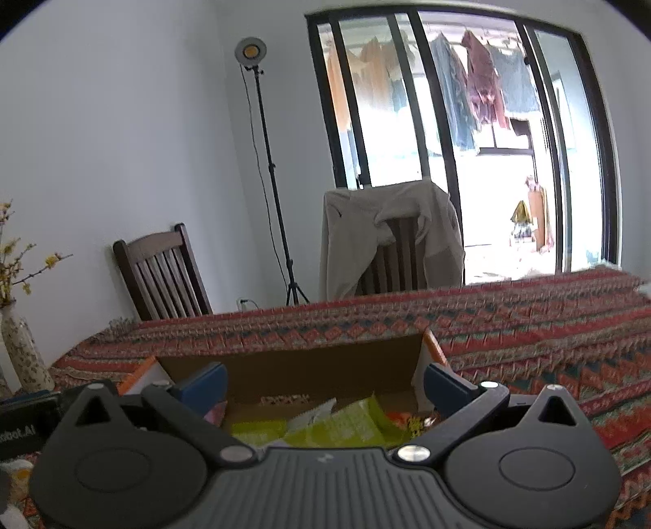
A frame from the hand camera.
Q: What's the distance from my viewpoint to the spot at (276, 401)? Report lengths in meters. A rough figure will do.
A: 0.33 m
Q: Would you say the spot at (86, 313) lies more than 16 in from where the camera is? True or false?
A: true
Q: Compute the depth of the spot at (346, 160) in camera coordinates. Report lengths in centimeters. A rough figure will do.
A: 186 cm
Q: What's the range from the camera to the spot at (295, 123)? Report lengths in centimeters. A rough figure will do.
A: 170 cm
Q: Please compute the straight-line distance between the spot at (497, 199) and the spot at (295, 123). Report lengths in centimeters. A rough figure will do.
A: 265 cm
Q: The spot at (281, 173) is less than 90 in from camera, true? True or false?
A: true
